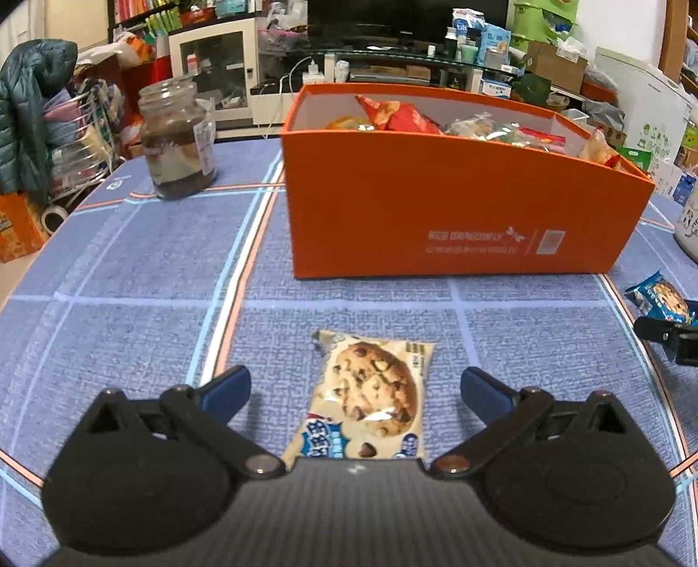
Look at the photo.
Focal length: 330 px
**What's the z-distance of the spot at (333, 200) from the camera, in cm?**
17.5 cm

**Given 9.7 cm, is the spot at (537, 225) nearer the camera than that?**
no

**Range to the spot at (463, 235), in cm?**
19.5 cm

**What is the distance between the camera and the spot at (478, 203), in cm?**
17.8 cm

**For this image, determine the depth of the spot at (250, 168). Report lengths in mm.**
341 mm

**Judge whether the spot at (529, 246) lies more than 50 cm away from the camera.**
no

